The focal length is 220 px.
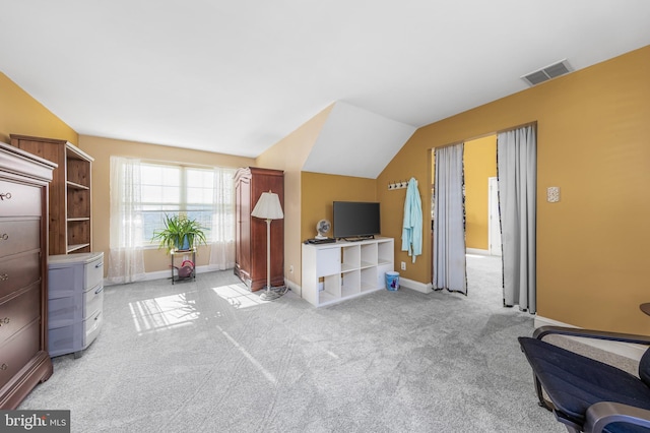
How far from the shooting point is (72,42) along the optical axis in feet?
5.66

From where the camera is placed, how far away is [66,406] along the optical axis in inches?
56.6

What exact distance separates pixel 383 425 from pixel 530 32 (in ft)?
9.45

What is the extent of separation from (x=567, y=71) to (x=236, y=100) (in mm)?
3405

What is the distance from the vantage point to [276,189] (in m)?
3.84

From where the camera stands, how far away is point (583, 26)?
5.41 ft

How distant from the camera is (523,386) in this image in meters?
1.60

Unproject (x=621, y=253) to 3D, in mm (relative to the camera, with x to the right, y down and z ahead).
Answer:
(2563, 321, 1946)

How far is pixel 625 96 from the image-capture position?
6.38 ft

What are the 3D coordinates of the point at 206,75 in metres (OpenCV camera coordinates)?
(-1.14, -1.36, 2.17)

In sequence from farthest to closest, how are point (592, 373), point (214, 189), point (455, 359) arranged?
point (214, 189) → point (455, 359) → point (592, 373)

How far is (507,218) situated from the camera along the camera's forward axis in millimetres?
2762

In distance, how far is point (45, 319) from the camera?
1756 mm

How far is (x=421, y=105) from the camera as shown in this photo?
2848 millimetres

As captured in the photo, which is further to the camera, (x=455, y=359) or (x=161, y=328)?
(x=161, y=328)

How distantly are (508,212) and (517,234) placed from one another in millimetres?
274

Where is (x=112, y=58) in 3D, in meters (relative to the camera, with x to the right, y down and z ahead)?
(-1.81, -1.34, 1.91)

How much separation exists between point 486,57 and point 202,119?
334 cm

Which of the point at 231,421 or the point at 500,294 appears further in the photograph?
the point at 500,294

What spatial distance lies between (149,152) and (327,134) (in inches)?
137

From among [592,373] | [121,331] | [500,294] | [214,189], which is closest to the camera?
[592,373]

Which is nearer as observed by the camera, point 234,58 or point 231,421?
point 231,421

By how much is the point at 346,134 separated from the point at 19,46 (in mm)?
3064
